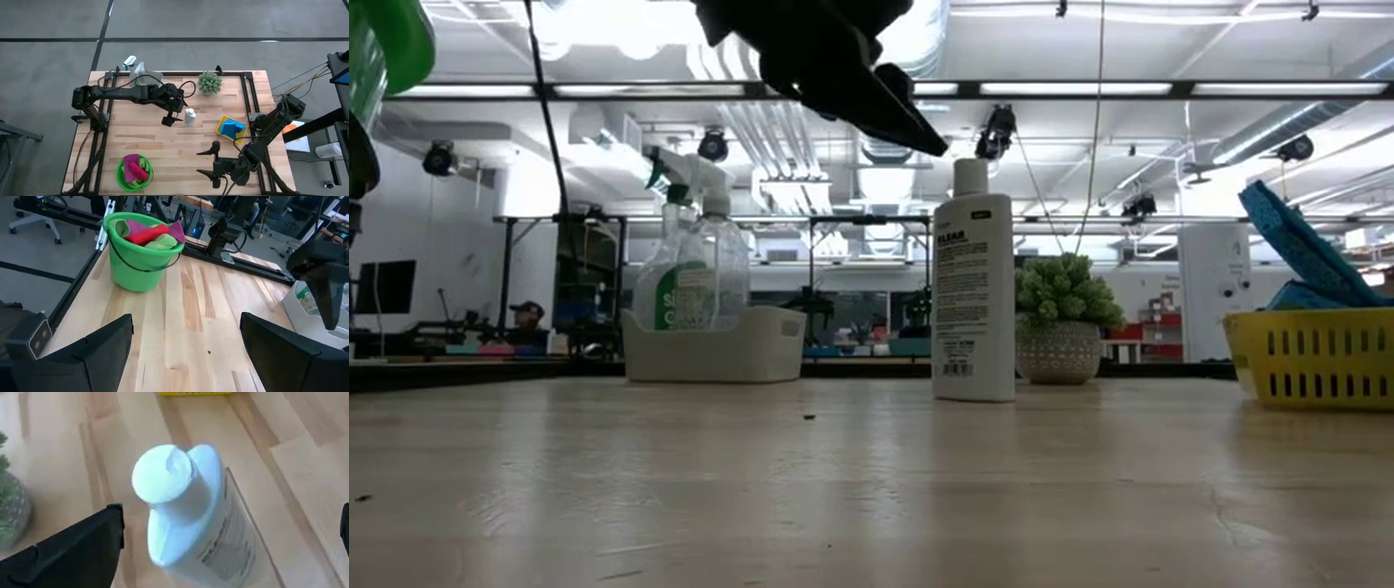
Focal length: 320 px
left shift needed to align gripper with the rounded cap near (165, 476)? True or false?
true
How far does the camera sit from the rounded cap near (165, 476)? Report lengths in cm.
13 cm
